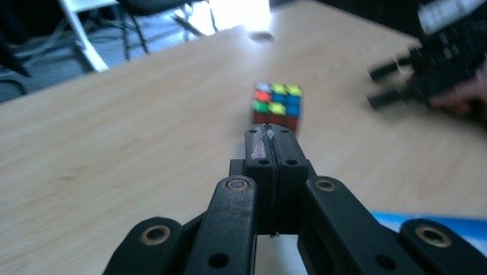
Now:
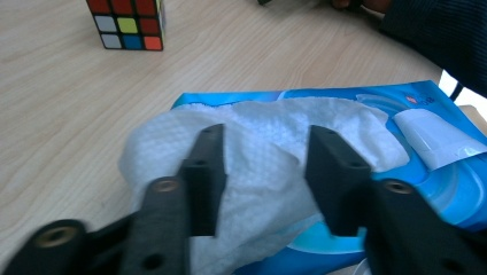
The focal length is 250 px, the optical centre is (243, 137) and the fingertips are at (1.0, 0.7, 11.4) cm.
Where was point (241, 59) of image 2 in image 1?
[359, 160]
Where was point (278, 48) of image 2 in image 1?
[393, 153]
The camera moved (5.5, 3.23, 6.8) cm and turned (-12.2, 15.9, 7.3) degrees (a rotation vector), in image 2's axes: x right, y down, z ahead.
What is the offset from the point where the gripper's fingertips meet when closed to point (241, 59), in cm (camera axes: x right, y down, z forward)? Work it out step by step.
Match in image 1: (359, 160)
Lens distortion: small
Without the rotation = (359, 160) rotated by (12.2, -15.9, -7.3) degrees = (282, 97)
Disparity in x = 282 − 241 = 41 px
Pixels from centre = 282 − 243 = 39 px
Depth = (focal length × move right − pixels from centre × move ahead) / disparity = (250 × 5.5 − 39 × 6.8) / 41 = (1375 − 265.2) / 41 = 1109.8 / 41 = 27.1 cm
Right of the camera ≈ -0.2 cm
Down from the camera ≈ -8.6 cm
Offset = (right, down, depth) − fingertips = (-0.2, -8.6, 27.1) − (1.0, 0.7, 11.4) = (-1.2, -9.3, 15.7) cm
Would closing now pinch that exact spot? no
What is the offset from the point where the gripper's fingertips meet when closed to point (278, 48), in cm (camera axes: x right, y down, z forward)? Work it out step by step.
Match in image 1: (393, 153)
Lens distortion: small
Without the rotation = (393, 153) rotated by (12.2, -15.9, -7.3) degrees = (309, 87)
Disparity in y = 87 − 48 = 39 px
Pixels from centre = 87 − 137 = -50 px
Depth = (focal length × move down − pixels from centre × move ahead) / disparity = (250 × 3.23 − (-50) × 6.8) / 39 = (807.5 − (-340)) / 39 = 1147.5 / 39 = 29.4 cm
Right of the camera = (x − centre x) × depth / focal length = (278 − 243) × 29.4 / 250 = 4.1 cm
Down from the camera = (y − centre y) × depth / focal length = (48 − 137) × 29.4 / 250 = -10.5 cm
Offset = (right, down, depth) − fingertips = (4.1, -10.5, 29.4) − (1.0, 0.7, 11.4) = (3.1, -11.2, 18.0) cm
Would closing now pinch that exact spot? no
